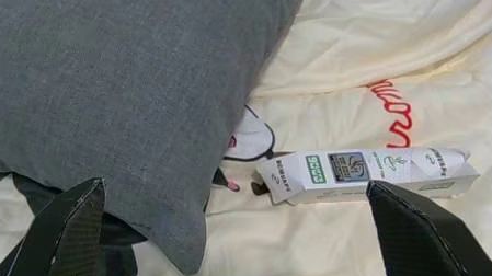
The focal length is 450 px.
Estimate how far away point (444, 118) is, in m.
0.379
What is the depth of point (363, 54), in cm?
41.2
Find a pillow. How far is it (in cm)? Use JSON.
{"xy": [88, 35], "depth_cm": 24.2}
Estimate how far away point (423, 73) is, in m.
0.414
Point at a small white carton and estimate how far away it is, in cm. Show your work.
Position in the image: (336, 175)
Edges: (263, 178), (475, 170)
Apparent size = √((475 - 263)² + (178 - 170)²) = 212 px
True size ≈ 14.7 cm
Depth = focal length · true size / apparent size = 450 · 14.7 / 212 = 31.2 cm
